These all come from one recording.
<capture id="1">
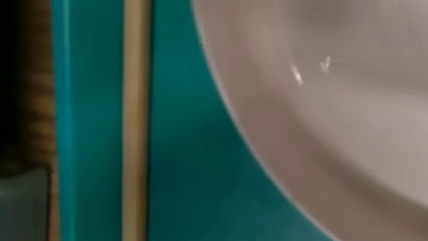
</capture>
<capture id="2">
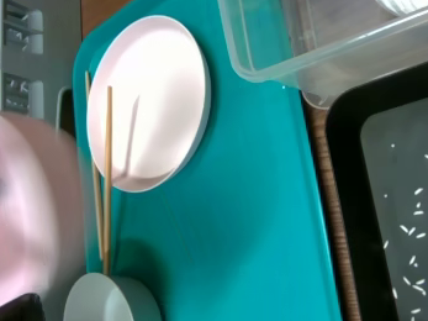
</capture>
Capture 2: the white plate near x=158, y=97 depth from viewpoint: 434 millimetres
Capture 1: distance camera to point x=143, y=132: 140 millimetres
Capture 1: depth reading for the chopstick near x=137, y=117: 137 millimetres
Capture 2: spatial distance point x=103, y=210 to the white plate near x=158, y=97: 155 millimetres
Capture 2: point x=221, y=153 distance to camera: 376 millimetres
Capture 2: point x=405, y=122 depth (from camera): 274 millimetres
